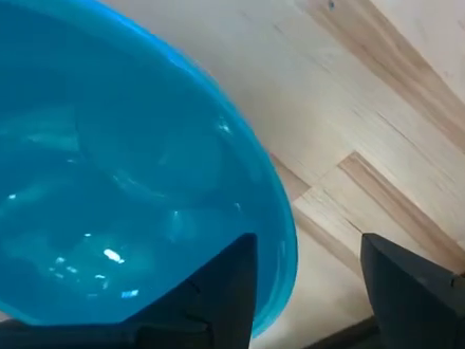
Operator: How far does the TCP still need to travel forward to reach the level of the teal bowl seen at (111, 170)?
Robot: around 5.4 cm
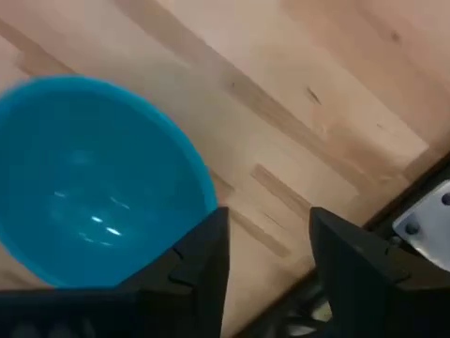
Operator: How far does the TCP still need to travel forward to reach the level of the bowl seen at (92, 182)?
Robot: around 12.0 cm
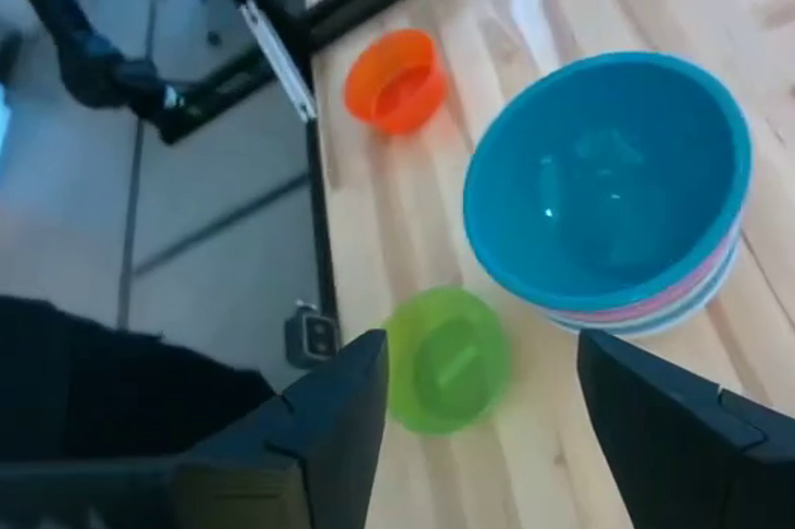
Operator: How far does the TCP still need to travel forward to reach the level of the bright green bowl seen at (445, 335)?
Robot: around 29.7 cm
